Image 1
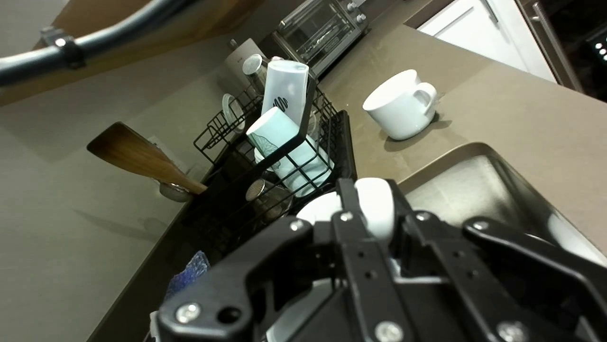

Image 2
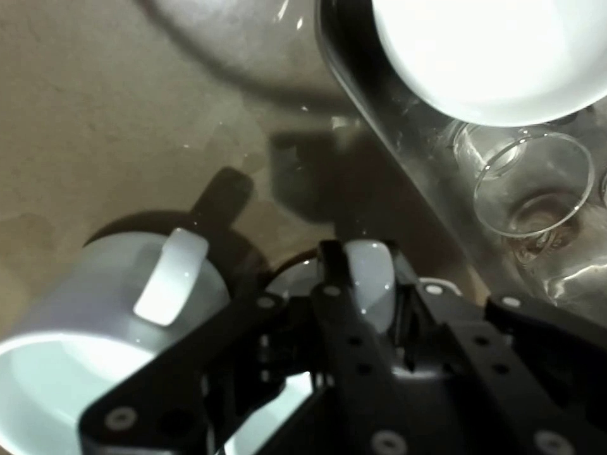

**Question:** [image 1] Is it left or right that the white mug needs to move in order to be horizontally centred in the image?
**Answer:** Left.

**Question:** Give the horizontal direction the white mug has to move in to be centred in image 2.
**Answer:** Right.

